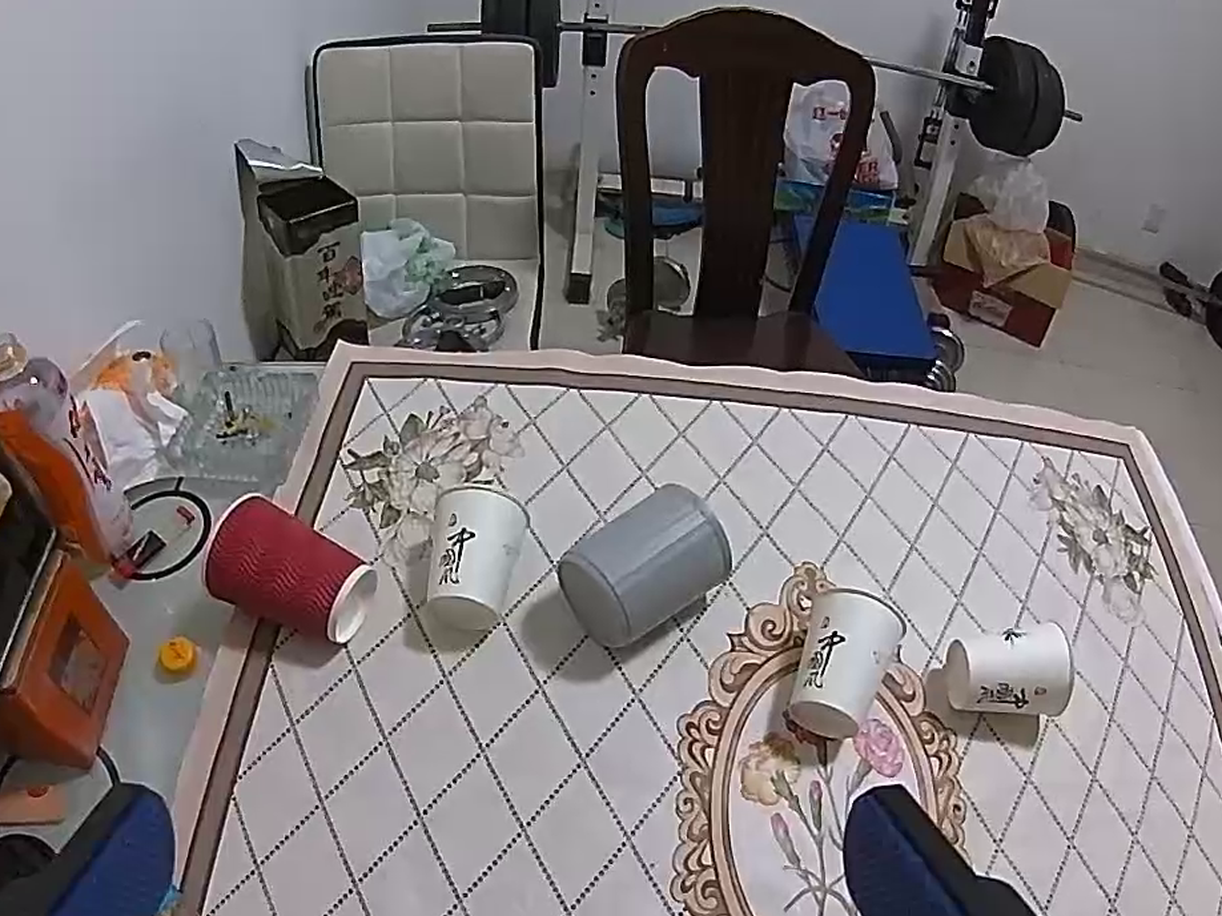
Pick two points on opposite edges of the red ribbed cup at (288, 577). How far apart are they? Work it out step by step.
True size ≈ 7.3 cm
Edge pixels: (268, 620), (311, 528)
Apparent size = √((311 - 268)² + (620 - 528)²) = 102 px
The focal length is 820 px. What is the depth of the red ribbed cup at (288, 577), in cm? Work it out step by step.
Depth = focal length · true size / apparent size = 820 · 7.3 / 102 = 58.7 cm
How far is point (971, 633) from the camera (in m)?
0.585
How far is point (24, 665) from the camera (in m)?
0.462
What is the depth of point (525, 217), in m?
1.394
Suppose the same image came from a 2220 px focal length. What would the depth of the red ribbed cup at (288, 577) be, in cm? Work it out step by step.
Depth = focal length · true size / apparent size = 2220 · 7.3 / 102 = 158.9 cm
